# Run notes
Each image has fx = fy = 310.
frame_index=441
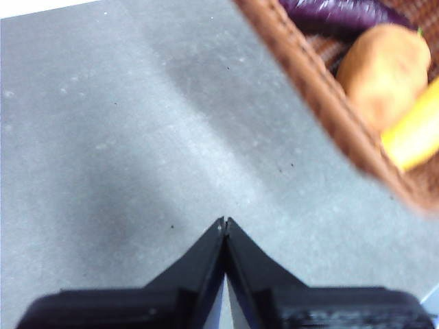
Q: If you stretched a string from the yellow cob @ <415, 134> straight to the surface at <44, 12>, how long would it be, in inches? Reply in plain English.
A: It's about 27.6 inches.
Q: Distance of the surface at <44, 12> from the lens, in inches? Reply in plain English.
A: 24.6 inches.
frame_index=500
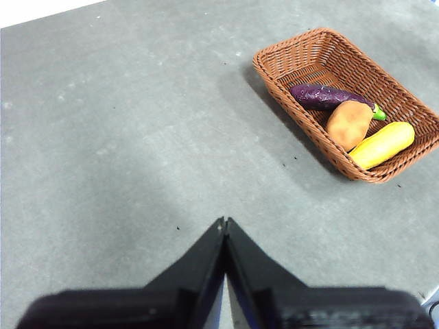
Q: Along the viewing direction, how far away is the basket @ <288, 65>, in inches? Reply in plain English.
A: It's 23.3 inches away.
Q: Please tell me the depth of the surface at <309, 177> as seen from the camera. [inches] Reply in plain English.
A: Estimated at 19.0 inches.
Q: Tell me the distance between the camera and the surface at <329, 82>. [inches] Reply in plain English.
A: Somewhere near 23.6 inches.
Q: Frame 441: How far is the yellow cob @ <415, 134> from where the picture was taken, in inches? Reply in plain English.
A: Roughly 8.7 inches from the viewpoint.
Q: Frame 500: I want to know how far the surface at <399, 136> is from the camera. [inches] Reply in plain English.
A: Maybe 18.6 inches.
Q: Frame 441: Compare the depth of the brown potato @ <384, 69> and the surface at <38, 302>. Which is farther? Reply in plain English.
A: The brown potato @ <384, 69> is further.
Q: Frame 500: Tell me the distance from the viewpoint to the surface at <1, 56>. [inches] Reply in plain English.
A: The camera is 22.3 inches from the surface at <1, 56>.
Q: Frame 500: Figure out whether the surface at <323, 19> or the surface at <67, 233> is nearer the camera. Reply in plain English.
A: Looks like the surface at <67, 233>.
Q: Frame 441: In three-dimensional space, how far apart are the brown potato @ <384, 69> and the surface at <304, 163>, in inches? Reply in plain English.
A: My estimate is 11.1 inches.
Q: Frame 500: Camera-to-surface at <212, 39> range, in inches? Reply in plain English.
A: About 25.4 inches from the camera.
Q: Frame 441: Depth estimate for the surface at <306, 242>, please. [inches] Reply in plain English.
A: Looks like 17.3 inches.
